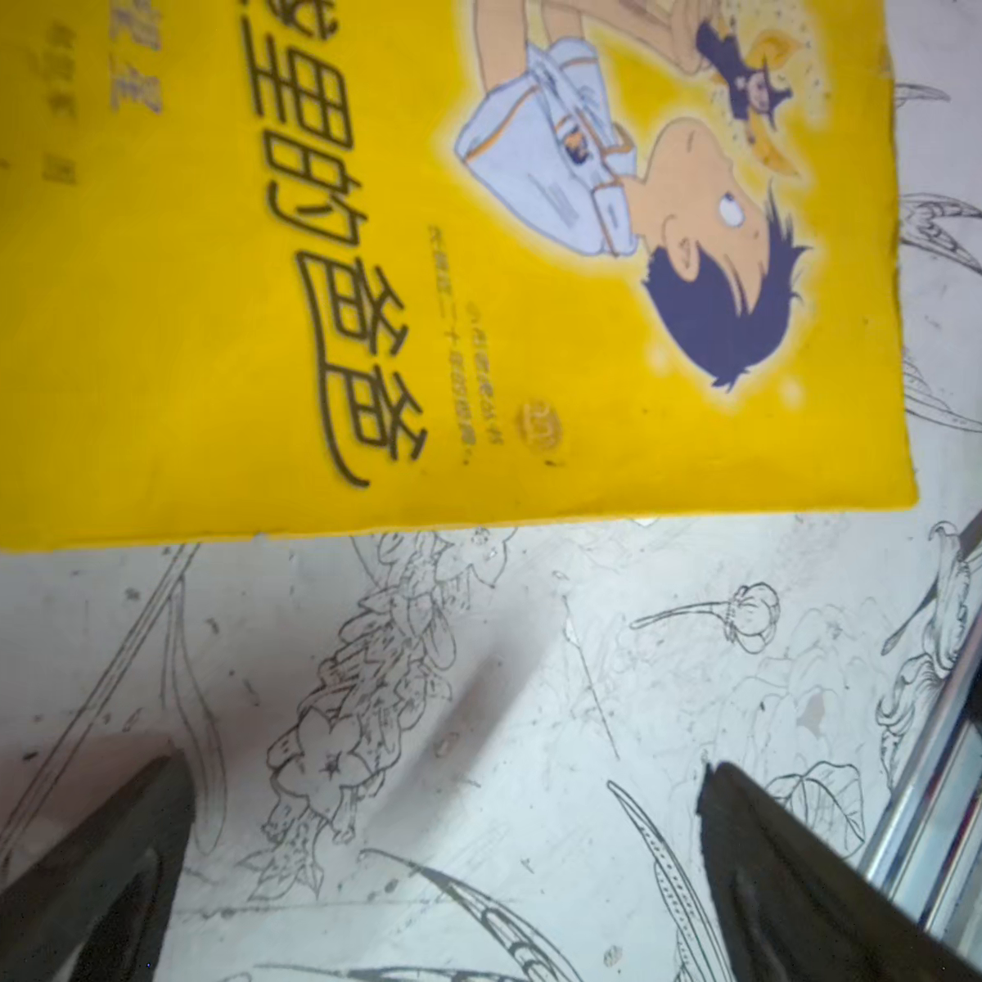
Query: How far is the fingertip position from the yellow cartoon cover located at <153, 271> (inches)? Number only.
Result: 3.6
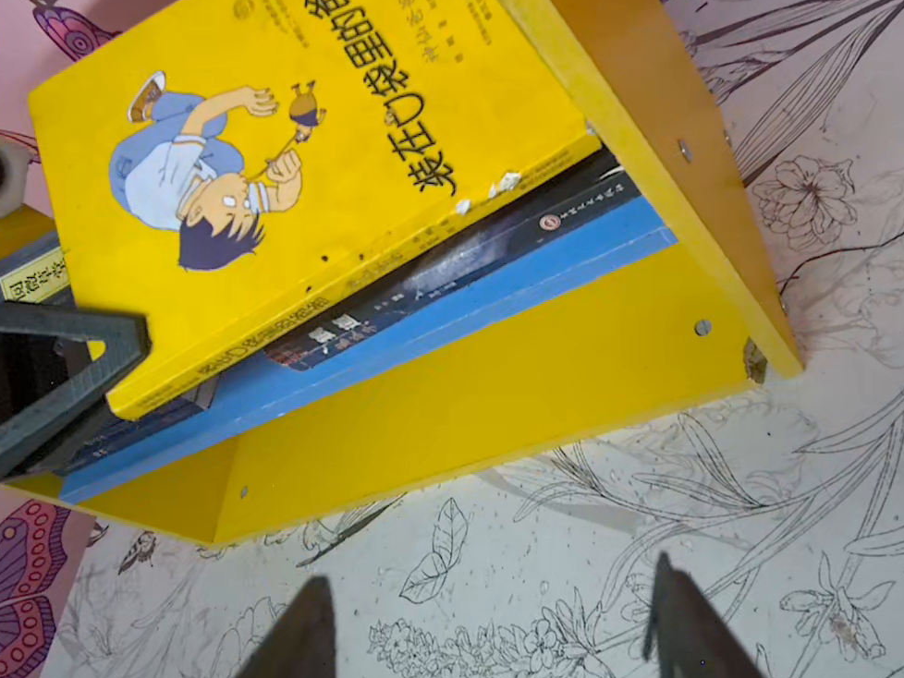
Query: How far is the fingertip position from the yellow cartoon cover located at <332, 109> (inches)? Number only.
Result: 7.8
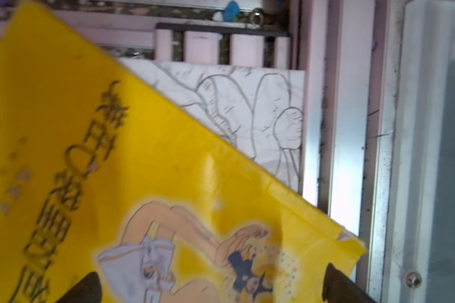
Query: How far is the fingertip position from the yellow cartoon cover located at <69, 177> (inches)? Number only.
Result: 3.1
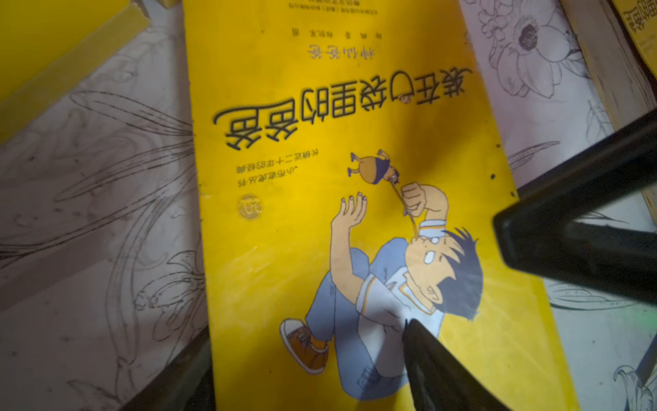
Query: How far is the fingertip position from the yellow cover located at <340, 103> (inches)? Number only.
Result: 3.7
